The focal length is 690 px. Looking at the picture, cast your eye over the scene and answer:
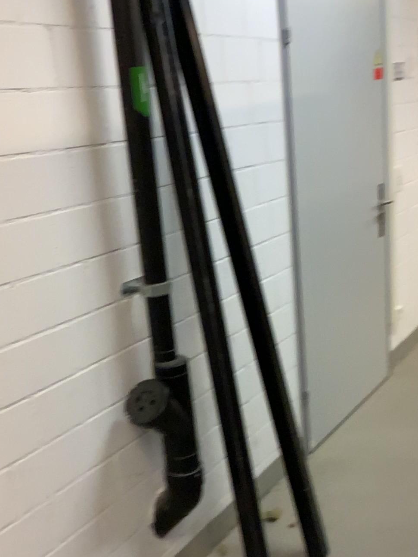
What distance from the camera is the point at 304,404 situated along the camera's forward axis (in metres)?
3.04

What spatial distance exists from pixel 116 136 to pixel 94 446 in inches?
34.6

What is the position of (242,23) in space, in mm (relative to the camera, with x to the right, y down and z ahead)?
(120, -903, 2507)

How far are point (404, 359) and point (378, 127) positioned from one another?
1.41 m

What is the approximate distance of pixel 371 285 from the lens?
3.63m

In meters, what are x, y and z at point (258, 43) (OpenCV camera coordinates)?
(0.18, -0.87, 2.60)

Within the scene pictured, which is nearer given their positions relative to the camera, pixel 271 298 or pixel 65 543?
pixel 65 543

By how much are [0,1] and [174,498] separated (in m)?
1.52

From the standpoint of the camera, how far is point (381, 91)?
3649mm

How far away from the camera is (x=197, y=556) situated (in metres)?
2.42

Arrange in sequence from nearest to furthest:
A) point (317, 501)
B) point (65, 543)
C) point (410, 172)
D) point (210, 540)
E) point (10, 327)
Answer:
point (10, 327) → point (65, 543) → point (210, 540) → point (317, 501) → point (410, 172)

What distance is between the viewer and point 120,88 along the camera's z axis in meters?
1.96

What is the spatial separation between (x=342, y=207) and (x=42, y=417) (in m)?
1.95

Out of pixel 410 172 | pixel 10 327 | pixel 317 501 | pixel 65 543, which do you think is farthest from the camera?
pixel 410 172

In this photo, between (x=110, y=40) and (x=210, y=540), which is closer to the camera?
(x=110, y=40)

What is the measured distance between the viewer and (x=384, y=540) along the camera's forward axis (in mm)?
2450

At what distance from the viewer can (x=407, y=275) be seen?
13.3ft

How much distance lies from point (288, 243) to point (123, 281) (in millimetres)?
1014

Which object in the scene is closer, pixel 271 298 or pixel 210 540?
pixel 210 540

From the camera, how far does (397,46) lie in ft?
12.4

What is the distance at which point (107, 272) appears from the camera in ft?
6.44

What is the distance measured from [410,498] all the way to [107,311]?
153cm

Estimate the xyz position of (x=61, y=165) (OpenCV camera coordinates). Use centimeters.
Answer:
(-38, -29, 180)
